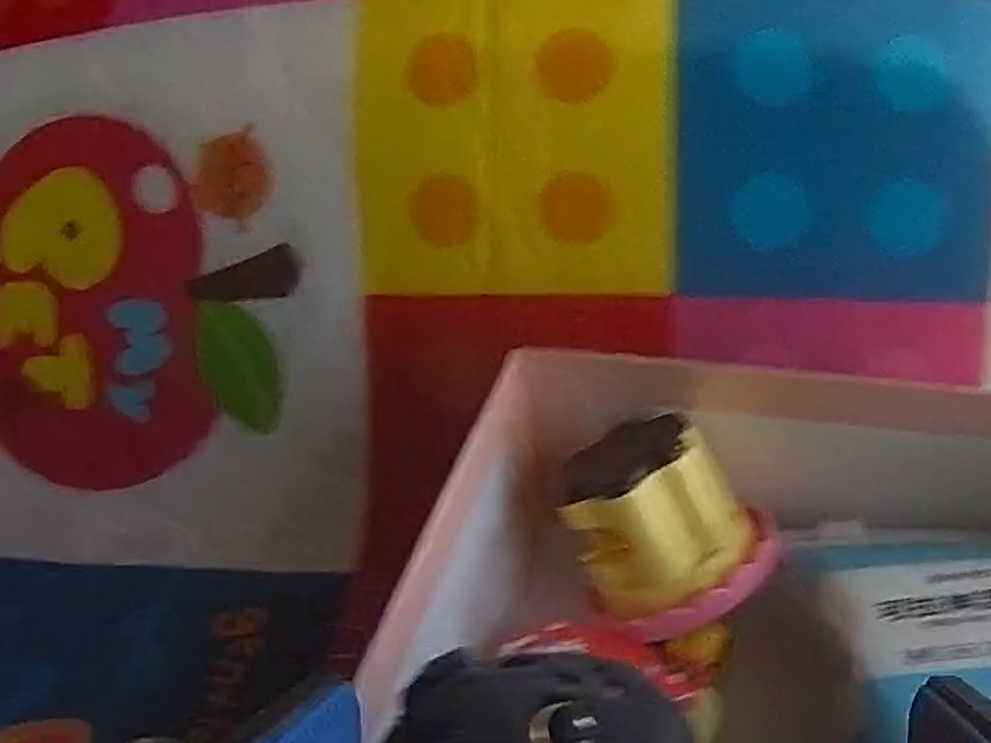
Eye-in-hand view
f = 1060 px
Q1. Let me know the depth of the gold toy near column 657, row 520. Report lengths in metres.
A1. The gold toy near column 657, row 520 sits about 0.263 metres away.

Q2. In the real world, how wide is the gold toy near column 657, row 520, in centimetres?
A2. 4.8 centimetres, roughly.

